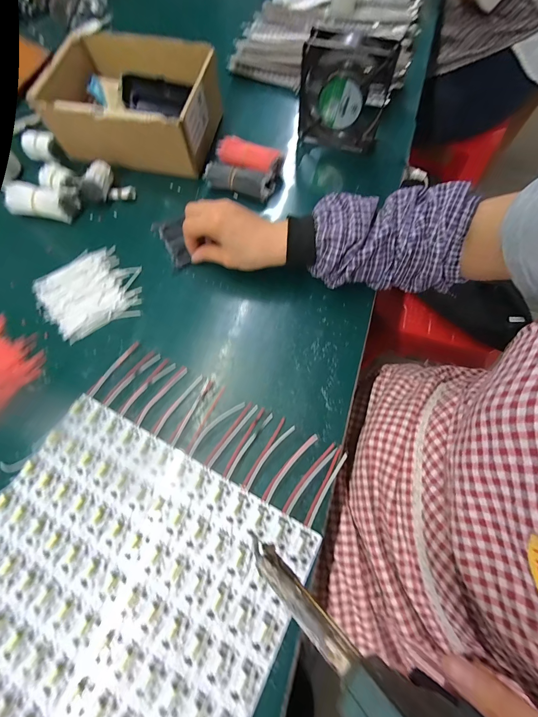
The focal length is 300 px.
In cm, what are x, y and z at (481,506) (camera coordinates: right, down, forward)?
(15.4, 10.8, 21.5)

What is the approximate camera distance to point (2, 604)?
0.259m

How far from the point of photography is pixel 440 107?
32.01 inches

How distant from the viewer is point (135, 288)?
38.5cm

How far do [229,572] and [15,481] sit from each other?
23.0cm

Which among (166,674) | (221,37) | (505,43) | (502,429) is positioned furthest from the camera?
(221,37)

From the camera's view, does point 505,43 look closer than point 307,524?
No

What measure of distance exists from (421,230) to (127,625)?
1.517ft

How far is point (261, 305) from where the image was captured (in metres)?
0.372

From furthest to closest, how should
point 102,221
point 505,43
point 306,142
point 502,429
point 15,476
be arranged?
point 505,43 → point 306,142 → point 102,221 → point 15,476 → point 502,429

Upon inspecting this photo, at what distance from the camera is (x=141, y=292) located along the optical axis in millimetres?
384

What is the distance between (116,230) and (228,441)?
342 mm

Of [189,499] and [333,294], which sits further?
[333,294]

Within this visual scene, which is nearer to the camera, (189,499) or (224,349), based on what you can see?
(189,499)

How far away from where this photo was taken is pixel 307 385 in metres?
0.331

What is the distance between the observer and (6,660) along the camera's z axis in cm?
24.5

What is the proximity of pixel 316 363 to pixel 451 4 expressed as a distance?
1010 millimetres

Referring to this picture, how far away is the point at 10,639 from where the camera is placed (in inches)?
9.80

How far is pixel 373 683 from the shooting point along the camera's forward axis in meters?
0.149

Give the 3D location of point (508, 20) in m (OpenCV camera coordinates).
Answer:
(0.525, -0.741, 0.648)

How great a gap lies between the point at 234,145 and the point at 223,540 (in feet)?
1.703

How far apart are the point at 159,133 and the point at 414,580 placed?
60.5 cm

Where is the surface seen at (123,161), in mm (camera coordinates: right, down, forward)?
(-222, -300, 452)
